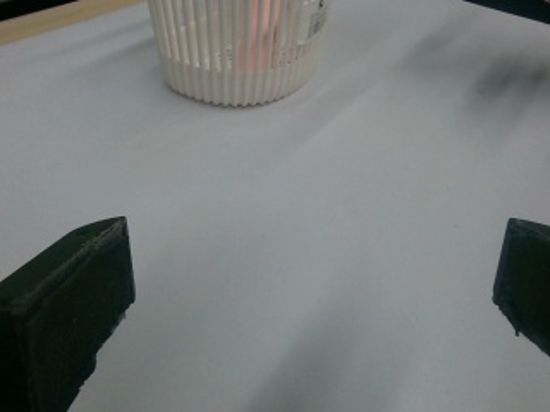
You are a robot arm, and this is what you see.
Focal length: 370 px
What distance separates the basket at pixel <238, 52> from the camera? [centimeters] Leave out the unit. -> 25.6
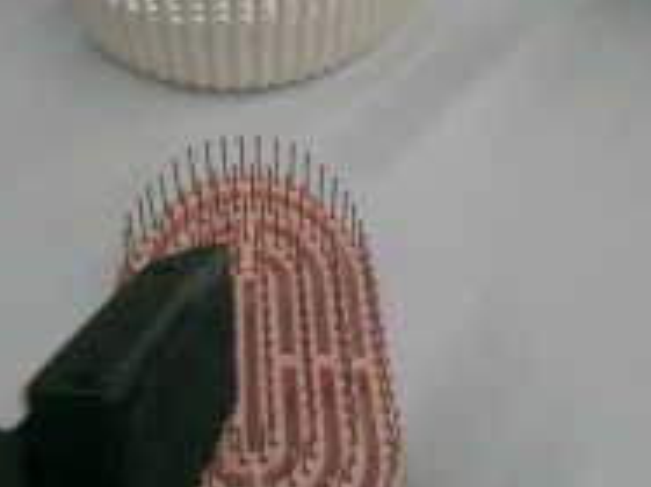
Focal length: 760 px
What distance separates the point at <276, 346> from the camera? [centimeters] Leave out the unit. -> 20.2
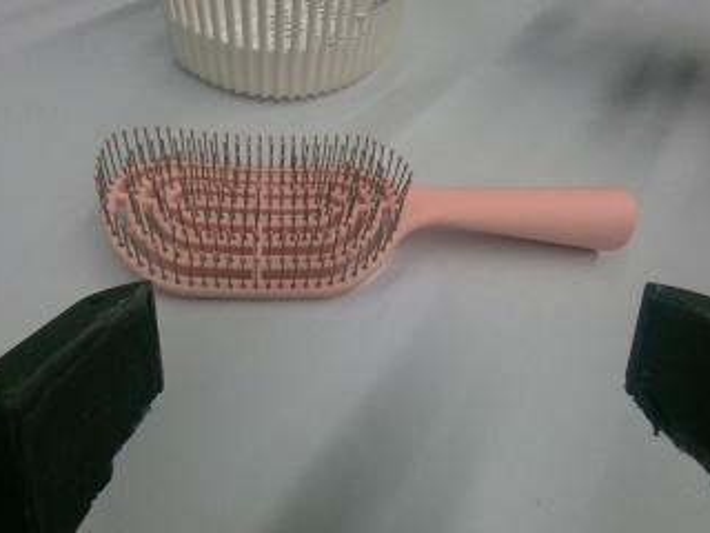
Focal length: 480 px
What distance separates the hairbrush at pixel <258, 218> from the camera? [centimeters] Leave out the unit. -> 19.8
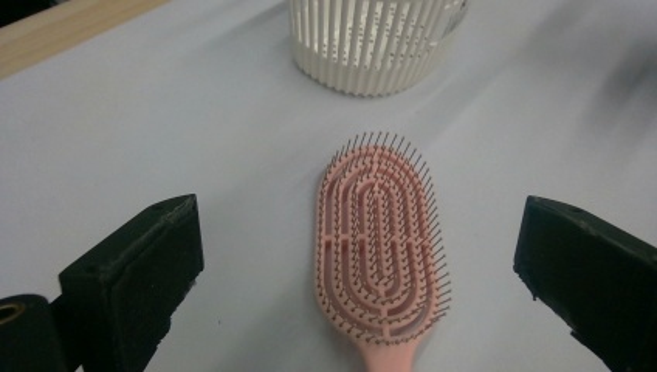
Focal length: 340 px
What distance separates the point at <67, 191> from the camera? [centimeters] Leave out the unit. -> 21.2
